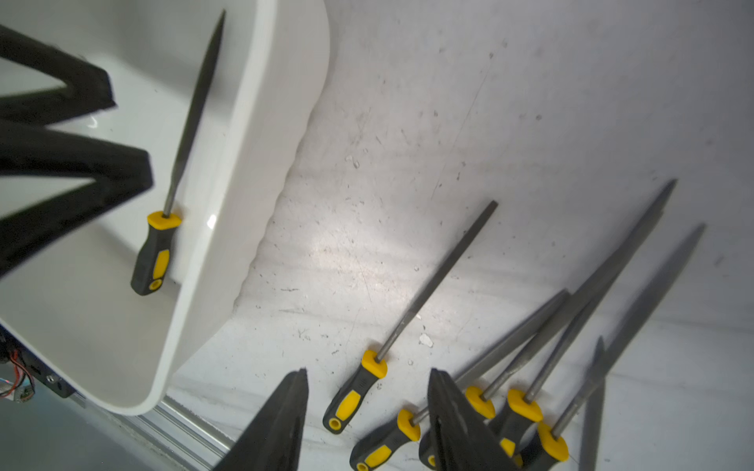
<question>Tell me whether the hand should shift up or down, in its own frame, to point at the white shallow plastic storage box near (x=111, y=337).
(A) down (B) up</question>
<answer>(A)</answer>
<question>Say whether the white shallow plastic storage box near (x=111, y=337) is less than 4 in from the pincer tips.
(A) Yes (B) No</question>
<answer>(B)</answer>
